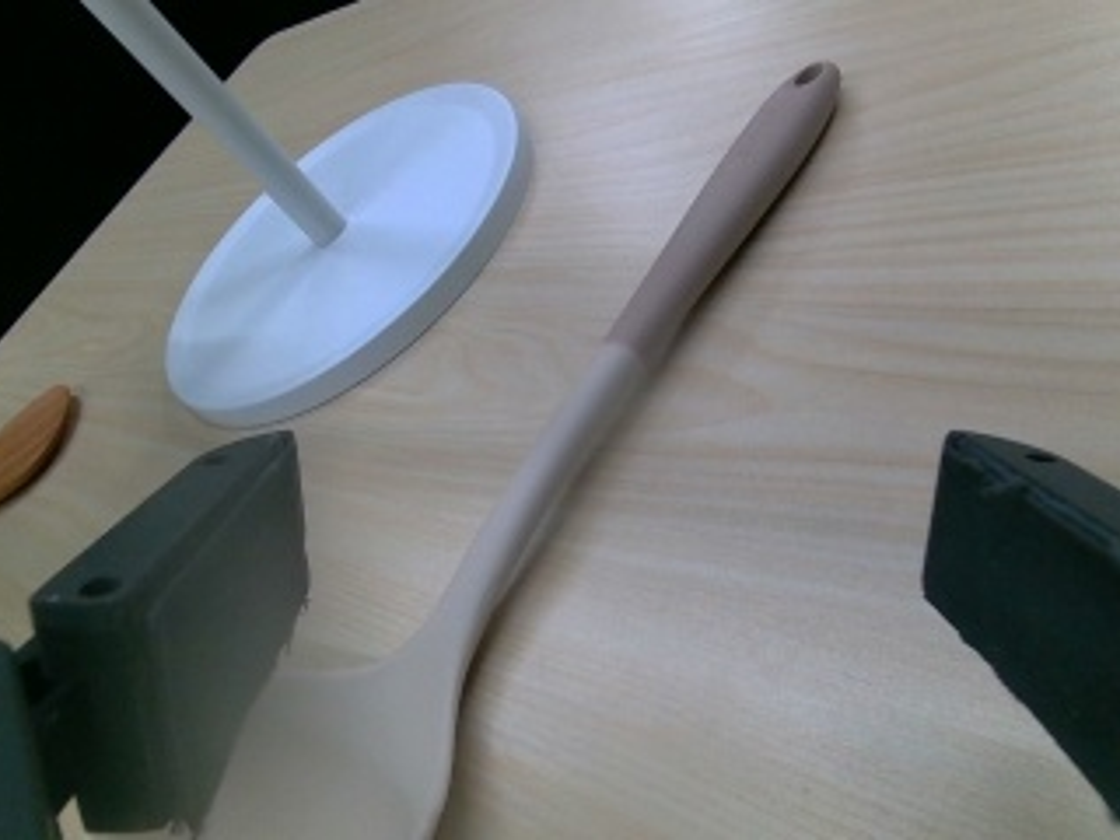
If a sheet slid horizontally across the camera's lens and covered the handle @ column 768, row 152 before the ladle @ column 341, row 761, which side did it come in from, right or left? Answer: right
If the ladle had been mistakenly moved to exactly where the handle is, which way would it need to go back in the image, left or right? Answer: left
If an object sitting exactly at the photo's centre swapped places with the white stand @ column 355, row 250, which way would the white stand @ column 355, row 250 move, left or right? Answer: right
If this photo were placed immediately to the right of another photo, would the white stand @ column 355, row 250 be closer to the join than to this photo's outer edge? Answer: yes
